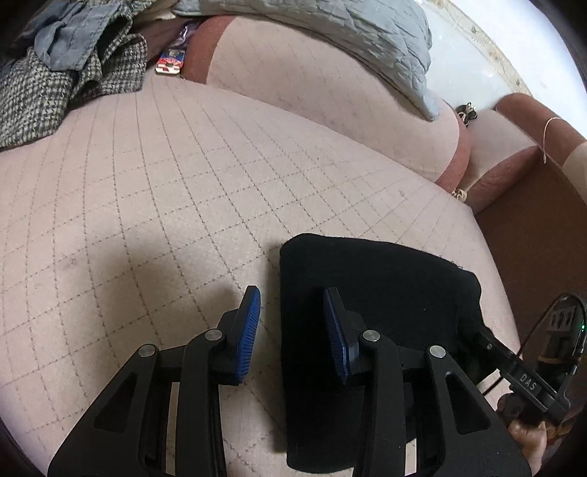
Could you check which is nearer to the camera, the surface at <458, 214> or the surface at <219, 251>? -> The surface at <219, 251>
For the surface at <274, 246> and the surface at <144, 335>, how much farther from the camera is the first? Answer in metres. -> 0.077 m
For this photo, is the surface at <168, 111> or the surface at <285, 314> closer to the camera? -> The surface at <285, 314>
